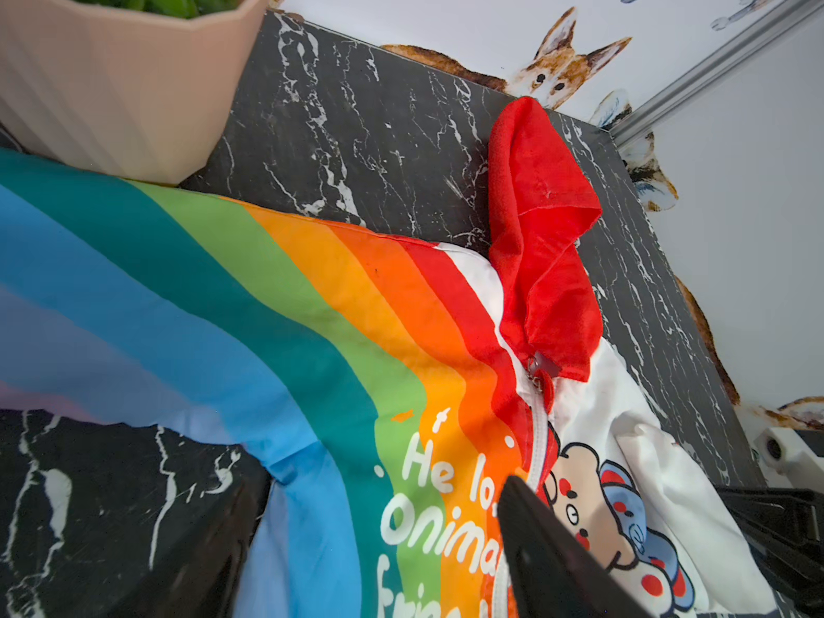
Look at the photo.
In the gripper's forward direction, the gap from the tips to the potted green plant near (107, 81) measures 8.6 cm.
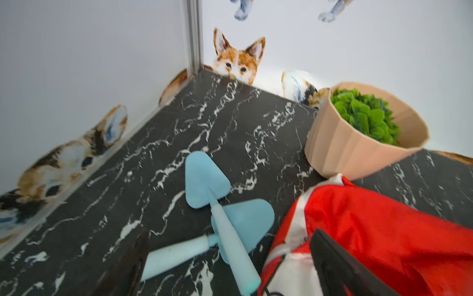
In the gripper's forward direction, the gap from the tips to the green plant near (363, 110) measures 16.5 cm.
